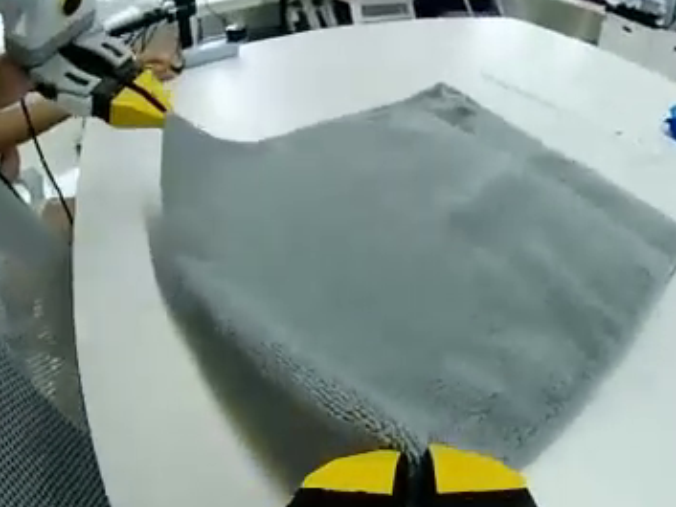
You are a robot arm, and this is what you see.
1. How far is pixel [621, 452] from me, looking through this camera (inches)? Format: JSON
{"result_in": 5.7}
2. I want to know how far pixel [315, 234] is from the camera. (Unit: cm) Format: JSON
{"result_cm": 27.5}
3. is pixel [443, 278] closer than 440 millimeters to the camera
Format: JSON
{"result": true}
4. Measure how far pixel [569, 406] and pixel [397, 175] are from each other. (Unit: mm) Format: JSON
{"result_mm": 220}
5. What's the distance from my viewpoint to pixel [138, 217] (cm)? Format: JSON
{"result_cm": 32.2}
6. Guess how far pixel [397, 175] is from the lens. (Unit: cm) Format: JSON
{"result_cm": 32.3}
